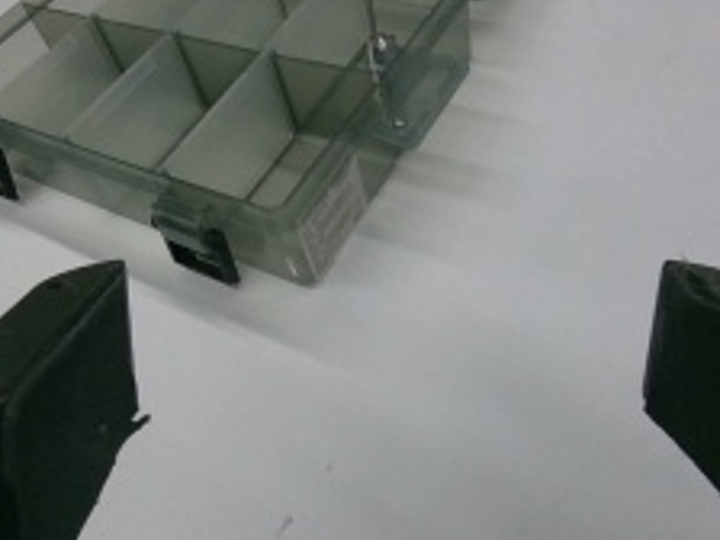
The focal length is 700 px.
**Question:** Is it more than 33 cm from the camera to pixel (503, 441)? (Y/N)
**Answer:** N

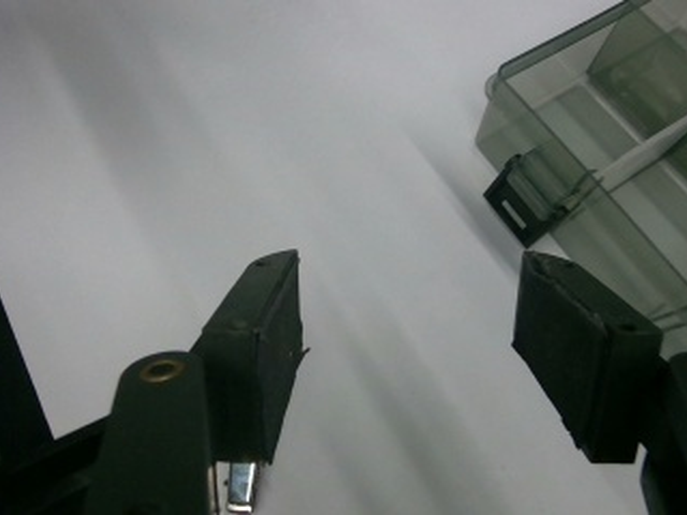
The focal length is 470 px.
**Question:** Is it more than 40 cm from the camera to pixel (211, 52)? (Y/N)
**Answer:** N

